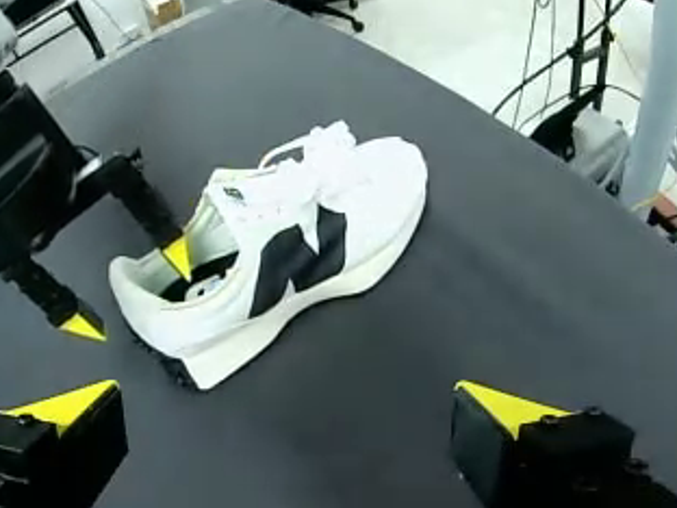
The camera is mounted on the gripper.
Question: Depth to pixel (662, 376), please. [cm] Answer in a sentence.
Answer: It's about 27.6 cm away.

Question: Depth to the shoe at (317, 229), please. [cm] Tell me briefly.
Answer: Somewhere near 34.7 cm.

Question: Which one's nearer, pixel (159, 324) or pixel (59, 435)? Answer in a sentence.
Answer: The closer one is pixel (59, 435).

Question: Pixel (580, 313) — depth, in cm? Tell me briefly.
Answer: 32.7 cm.

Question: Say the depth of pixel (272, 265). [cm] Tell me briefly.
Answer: Approximately 32.5 cm.

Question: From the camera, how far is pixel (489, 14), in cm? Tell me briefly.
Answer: 232.1 cm or so.

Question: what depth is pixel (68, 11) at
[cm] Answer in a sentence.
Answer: The camera is 225.1 cm from pixel (68, 11).

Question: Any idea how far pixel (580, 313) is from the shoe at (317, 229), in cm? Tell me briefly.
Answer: Best guess: 22.1 cm.

